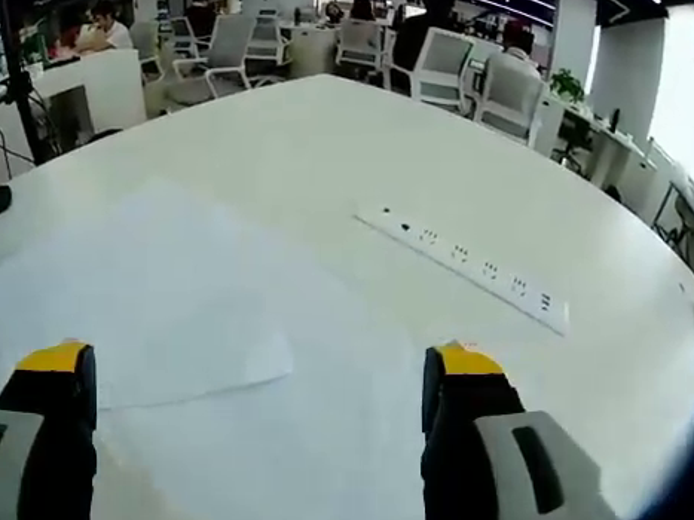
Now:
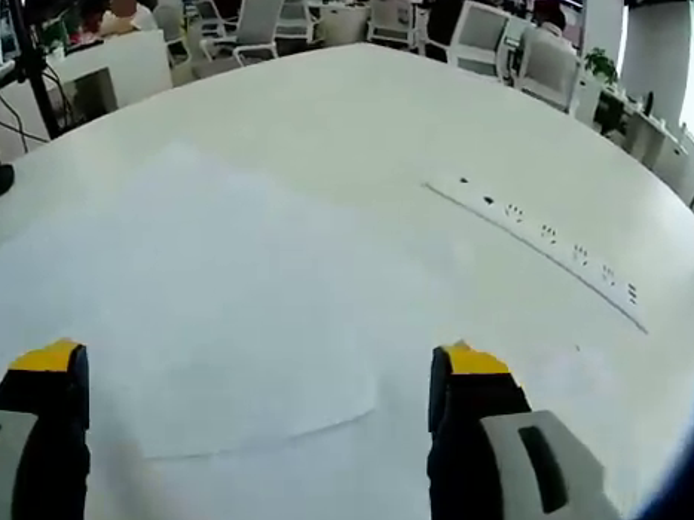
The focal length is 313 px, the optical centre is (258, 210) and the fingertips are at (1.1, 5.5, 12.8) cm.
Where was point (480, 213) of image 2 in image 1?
[396, 237]
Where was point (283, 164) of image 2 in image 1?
[240, 197]
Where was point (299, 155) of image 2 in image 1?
[253, 190]
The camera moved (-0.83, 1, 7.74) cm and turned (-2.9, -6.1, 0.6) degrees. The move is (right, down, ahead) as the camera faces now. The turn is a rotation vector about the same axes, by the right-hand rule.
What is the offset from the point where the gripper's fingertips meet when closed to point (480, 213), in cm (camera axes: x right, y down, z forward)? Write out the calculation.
Match in image 1: (396, 237)
Lens distortion: too large to triangulate
Estimated depth ~ 21.8 cm
Right of the camera ~ 18.9 cm
Down from the camera ~ 0.2 cm
Offset = (right, down, depth) - fingertips = (18.9, 0.2, 21.8) - (1.1, 5.5, 12.8) = (17.8, -5.3, 9.0) cm
If I closed now, would that point be between the fingertips? no
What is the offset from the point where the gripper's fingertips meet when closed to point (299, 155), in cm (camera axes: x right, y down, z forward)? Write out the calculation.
Match in image 1: (253, 190)
Lens distortion: small
Without the rotation = (253, 190) rotated by (2.9, 6.1, -0.6) degrees = (286, 174)
Disparity in y = 174 - 155 = 19 px
Pixels from centre = 174 - 210 = -36 px
Depth = (focal length * move down - pixels from centre * move ahead) / disparity = (313 * 1 - (-36) * 7.74) / 19 = (313 - (-278.64)) / 19 = 591.64 / 19 = 31.1 cm
Right of the camera = (x - centre x) * depth / focal length = (299 - 258) * 31.1 / 313 = 4.1 cm
Down from the camera = (y - centre y) * depth / focal length = (155 - 210) * 31.1 / 313 = -5.5 cm
Offset = (right, down, depth) - fingertips = (4.1, -5.5, 31.1) - (1.1, 5.5, 12.8) = (3.0, -11.0, 18.3) cm
If I closed now, would that point be between the fingertips? no
